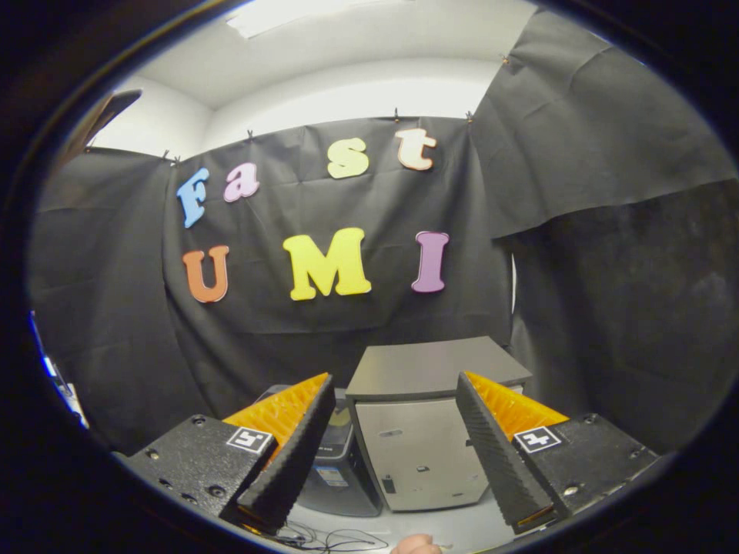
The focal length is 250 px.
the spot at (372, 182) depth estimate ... 104 centimeters
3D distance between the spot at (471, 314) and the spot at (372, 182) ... 81 centimeters
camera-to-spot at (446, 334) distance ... 106 centimeters
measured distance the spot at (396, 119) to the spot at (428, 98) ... 29 centimeters
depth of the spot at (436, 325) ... 107 centimeters
